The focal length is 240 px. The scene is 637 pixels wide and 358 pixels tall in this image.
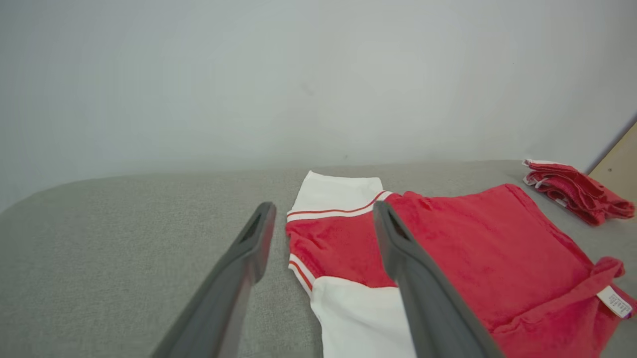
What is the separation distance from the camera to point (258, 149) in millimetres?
565

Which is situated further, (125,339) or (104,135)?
(104,135)

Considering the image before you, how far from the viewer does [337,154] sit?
0.635 m

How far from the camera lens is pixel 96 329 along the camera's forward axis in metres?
0.184

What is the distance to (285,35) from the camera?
446 millimetres

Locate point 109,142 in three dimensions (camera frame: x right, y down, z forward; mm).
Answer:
(-410, -61, 472)

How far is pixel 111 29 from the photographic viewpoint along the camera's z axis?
14.74 inches

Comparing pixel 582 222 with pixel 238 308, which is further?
pixel 582 222

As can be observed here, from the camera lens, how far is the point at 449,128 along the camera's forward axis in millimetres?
688

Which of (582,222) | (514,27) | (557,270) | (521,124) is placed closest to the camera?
(557,270)

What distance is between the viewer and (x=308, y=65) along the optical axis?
1.600 feet

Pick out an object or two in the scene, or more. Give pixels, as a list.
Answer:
- tan board (619,159)

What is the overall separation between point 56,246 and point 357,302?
31.1 centimetres

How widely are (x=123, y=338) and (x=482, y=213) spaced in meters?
0.437

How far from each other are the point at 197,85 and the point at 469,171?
1.824ft

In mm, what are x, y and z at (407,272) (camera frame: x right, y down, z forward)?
(27, 29, 72)

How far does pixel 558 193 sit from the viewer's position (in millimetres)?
431

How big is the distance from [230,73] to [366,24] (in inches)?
11.00
